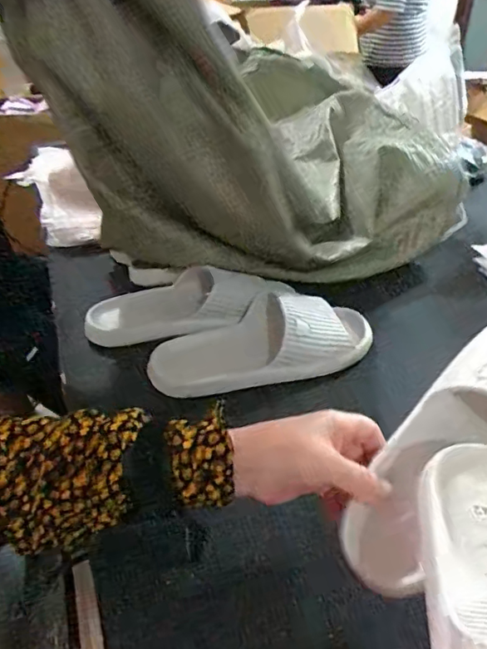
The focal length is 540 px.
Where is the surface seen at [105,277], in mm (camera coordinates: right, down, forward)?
(-229, -78, 896)

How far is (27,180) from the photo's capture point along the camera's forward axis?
1.071 m

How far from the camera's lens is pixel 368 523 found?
1.281 feet

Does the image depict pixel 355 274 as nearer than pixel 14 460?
No

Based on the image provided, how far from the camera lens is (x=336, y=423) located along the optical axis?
40.1cm

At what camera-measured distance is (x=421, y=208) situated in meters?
0.819

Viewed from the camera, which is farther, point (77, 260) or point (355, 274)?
point (77, 260)

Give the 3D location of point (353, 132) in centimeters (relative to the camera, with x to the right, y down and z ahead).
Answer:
(18.8, -32.7, 92.9)

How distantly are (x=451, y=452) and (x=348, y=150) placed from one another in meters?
0.628

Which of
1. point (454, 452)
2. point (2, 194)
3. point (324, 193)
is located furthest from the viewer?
point (2, 194)

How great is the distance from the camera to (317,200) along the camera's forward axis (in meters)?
0.756

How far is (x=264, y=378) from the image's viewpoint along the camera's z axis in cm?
60.3

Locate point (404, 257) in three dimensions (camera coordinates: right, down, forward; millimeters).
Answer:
(248, -103, 835)

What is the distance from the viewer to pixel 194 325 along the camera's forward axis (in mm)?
682

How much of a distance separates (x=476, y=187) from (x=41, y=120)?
1360mm

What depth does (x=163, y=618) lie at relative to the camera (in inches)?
15.83

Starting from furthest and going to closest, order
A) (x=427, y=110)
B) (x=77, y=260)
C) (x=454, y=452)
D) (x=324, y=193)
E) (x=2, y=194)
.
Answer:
1. (x=427, y=110)
2. (x=2, y=194)
3. (x=77, y=260)
4. (x=324, y=193)
5. (x=454, y=452)

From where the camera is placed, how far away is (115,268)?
0.866 meters

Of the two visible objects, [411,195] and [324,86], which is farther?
[324,86]

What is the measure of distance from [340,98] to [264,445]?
0.804 m

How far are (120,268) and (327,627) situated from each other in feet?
2.018

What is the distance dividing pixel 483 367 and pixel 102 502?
0.292 metres

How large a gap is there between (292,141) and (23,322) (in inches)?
23.37
